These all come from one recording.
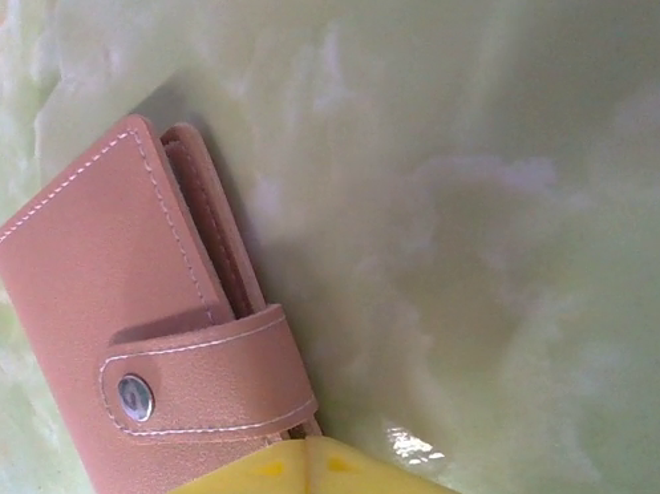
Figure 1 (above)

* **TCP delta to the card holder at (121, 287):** 3.7cm to the left, 2.3cm up, 2.5cm forward
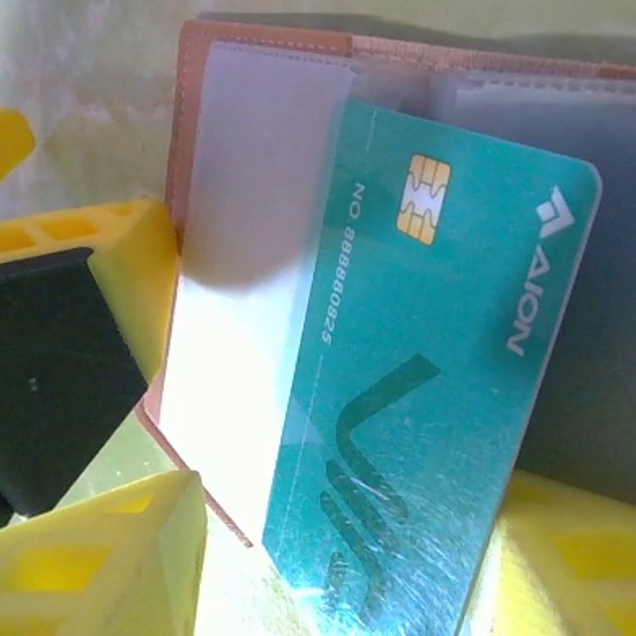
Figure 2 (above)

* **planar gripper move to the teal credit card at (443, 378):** 1.4cm to the right, 2.3cm up
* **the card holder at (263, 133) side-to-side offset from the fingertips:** 1.3cm to the left
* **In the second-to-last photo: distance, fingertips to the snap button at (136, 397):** 3.7cm
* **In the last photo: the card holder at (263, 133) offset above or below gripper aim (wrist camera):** 3.9cm up
